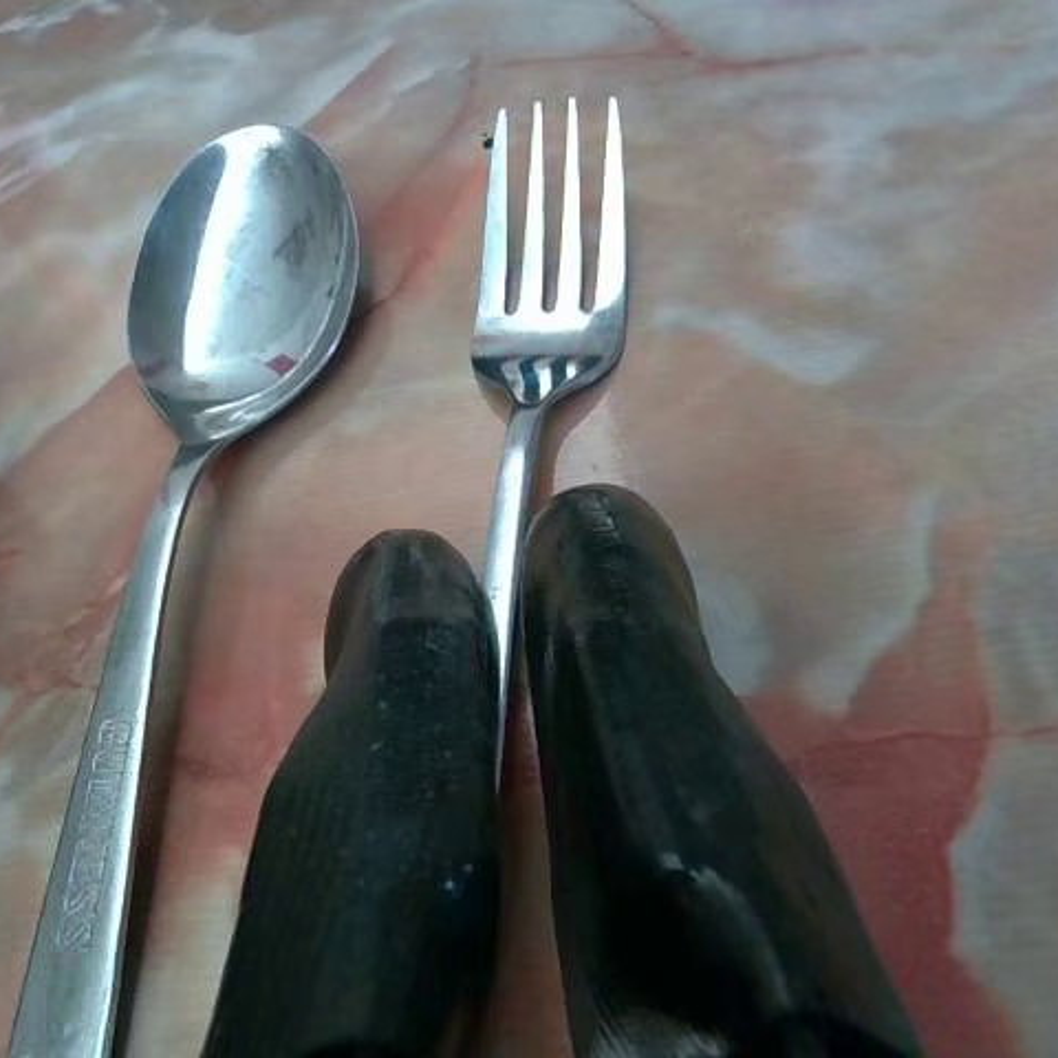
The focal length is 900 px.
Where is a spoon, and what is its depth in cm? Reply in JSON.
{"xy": [250, 254], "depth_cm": 14.3}
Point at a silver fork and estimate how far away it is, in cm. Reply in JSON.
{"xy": [538, 353], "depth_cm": 13.7}
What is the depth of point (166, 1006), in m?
0.098
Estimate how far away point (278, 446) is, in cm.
14.2
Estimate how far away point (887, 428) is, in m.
0.120
